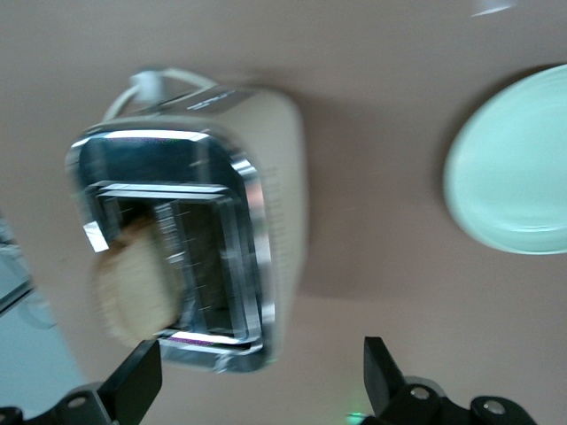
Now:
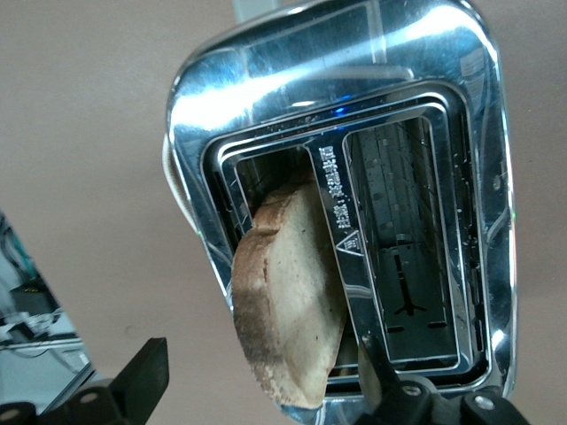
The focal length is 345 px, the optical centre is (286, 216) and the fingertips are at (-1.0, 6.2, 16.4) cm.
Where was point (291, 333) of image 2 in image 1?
[130, 303]
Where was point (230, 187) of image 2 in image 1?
[107, 208]
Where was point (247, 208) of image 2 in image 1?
[117, 222]
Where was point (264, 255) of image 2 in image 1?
[114, 259]
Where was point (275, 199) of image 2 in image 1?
[138, 220]
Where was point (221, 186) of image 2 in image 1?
[101, 205]
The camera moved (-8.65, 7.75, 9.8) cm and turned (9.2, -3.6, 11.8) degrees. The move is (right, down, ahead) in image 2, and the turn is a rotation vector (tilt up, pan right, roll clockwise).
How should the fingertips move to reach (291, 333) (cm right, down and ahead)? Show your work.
Same point in image 1: (130, 303)
Lens distortion: small
Corrected for the turn = (130, 303) rotated by (-9.2, 3.6, -11.8) degrees = (174, 391)
Parallax in x = 174 - 291 = -117 px
Pixels from centre = 174 - 286 = -112 px
Depth = (focal length · move right - pixels from centre · move ahead) / parallax = (345 · (-8.65) - (-112) · 9.8) / (-117) = (-2984.25 - (-1097.6)) / (-117) = -1886.65 / (-117) = 16.1 cm
Right of the camera = (x - centre x) · depth / focal length = (291 - 286) · 16.1 / 345 = 0.2 cm
Down from the camera = (y - centre y) · depth / focal length = (333 - 216) · 16.1 / 345 = 5.5 cm
From the fingertips = (right, down, depth) - fingertips = (0.2, 5.5, 16.1) - (-1.0, 6.2, 16.4) = (1.2, -0.7, -0.3) cm
Between the fingers? yes
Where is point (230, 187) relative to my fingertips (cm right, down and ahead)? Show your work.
Same point in image 1: (107, 208)
Lens distortion: small
Corrected for the turn = (107, 208) rotated by (-9.2, 3.6, -11.8) degrees = (139, 297)
Parallax in y = 297 - 187 = 110 px
Pixels from centre = 297 - 216 = 81 px
Depth = (focal length · move down - pixels from centre · move ahead) / parallax = (345 · 7.75 - 81 · 9.8) / 110 = (2673.75 - 793.8) / 110 = 1879.95 / 110 = 17.1 cm
Right of the camera = (x - centre x) · depth / focal length = (230 - 286) · 17.1 / 345 = -2.8 cm
Down from the camera = (y - centre y) · depth / focal length = (187 - 216) · 17.1 / 345 = -1.4 cm
From the fingertips = (right, down, depth) - fingertips = (-2.8, -1.4, 17.1) - (-1.0, 6.2, 16.4) = (-1.8, -7.6, 0.7) cm
Between the fingers? no
